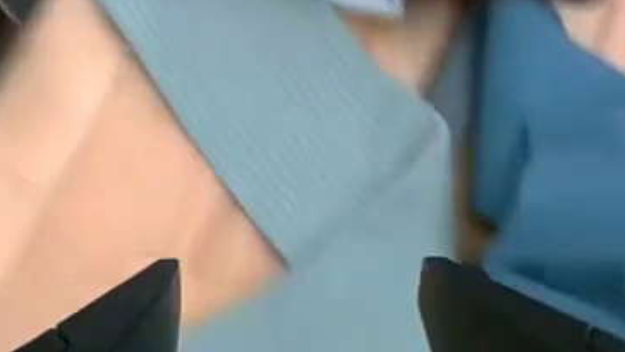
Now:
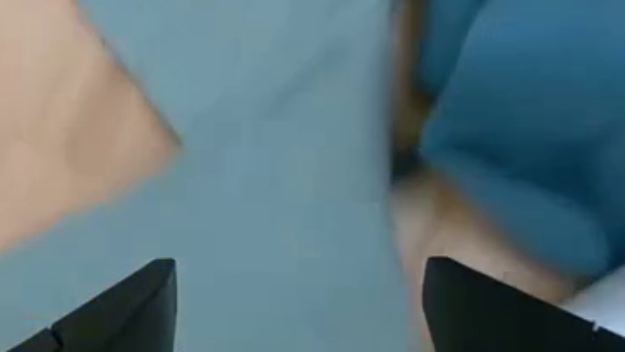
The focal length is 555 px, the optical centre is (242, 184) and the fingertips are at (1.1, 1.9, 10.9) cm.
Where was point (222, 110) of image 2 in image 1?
[319, 237]
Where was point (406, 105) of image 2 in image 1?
[467, 234]
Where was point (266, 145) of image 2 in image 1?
[358, 267]
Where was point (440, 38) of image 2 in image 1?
[490, 179]
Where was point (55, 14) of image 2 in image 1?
[182, 159]
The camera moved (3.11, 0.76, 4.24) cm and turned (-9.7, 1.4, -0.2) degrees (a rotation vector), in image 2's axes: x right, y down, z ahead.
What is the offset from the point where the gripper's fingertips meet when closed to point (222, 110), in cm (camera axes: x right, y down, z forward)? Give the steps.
Same point in image 1: (319, 237)
Lens distortion: small
Without the rotation = (319, 237) rotated by (9.7, -1.4, 0.2) degrees = (305, 143)
Shift in x = 305 - 222 = 83 px
Pixels from centre = 305 - 242 = 63 px
Depth = (focal length × move right - pixels from centre × move ahead) / shift = (555 × 3.11 - 63 × 4.24) / 83 = (1726.05 - 267.12) / 83 = 1458.93 / 83 = 17.6 cm
Right of the camera = (x - centre x) × depth / focal length = (222 - 242) × 17.6 / 555 = -0.6 cm
Down from the camera = (y - centre y) × depth / focal length = (110 - 184) × 17.6 / 555 = -2.3 cm
Offset = (right, down, depth) - fingertips = (-0.6, -2.3, 17.6) - (1.1, 1.9, 10.9) = (-1.7, -4.2, 6.7) cm
If I closed now, would that point be between the fingertips? no
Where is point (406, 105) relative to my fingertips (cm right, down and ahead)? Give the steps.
Same point in image 1: (467, 234)
Lens distortion: small
Without the rotation = (467, 234) rotated by (9.7, -1.4, 0.2) degrees = (451, 141)
Shift in x = 451 - 406 = 45 px
Pixels from centre = 451 - 242 = 209 px
Depth = (focal length × move right - pixels from centre × move ahead) / shift = (555 × 3.11 - 209 × 4.24) / 45 = (1726.05 - 886.16) / 45 = 839.89 / 45 = 18.7 cm
Right of the camera = (x - centre x) × depth / focal length = (406 - 242) × 18.7 / 555 = 5.5 cm
Down from the camera = (y - centre y) × depth / focal length = (105 - 184) × 18.7 / 555 = -2.7 cm
Offset = (right, down, depth) - fingertips = (5.5, -2.7, 18.7) - (1.1, 1.9, 10.9) = (4.4, -4.6, 7.8) cm
If I closed now, would that point be between the fingertips? no
